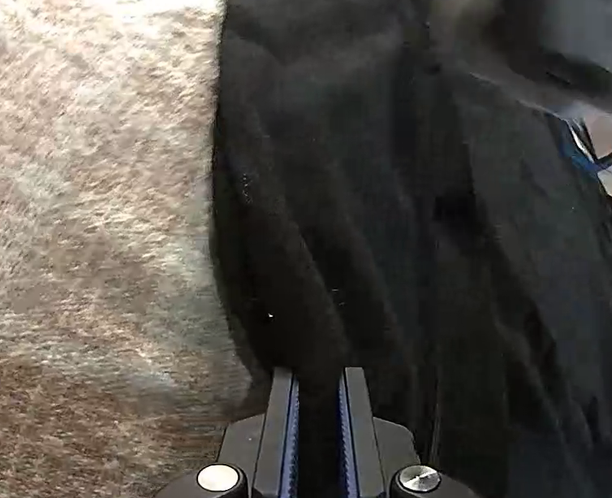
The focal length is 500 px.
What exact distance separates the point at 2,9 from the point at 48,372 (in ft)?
0.400

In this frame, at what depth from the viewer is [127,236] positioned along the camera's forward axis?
139mm

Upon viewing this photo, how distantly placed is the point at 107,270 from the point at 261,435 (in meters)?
0.067

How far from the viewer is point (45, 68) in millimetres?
140

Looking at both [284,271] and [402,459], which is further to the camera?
[284,271]

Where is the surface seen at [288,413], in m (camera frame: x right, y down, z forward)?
(-0.004, 0.034, 0.100)

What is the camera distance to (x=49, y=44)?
0.470 feet

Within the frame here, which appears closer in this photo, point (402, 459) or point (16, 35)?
point (402, 459)

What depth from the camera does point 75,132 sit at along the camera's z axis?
0.140m

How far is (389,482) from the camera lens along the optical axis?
3.22 inches

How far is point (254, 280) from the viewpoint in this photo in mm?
155

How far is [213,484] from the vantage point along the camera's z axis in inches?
3.00

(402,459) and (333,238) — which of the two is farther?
(333,238)

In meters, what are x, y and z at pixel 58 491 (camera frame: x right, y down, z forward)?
(-0.059, 0.057, 0.098)

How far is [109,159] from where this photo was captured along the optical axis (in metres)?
0.145

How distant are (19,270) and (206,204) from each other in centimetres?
6.6
